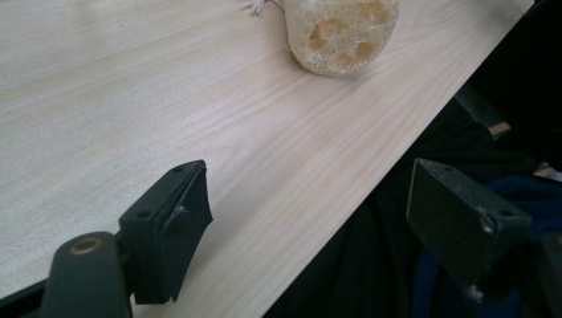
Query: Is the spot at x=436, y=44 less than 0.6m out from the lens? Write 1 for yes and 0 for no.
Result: 1
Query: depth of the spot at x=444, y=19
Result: ~0.300m
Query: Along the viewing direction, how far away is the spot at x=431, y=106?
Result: ~0.233m
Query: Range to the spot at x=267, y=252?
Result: ~0.138m
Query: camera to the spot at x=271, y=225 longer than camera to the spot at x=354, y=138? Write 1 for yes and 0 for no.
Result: 0
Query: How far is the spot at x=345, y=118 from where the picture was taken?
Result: ~0.190m
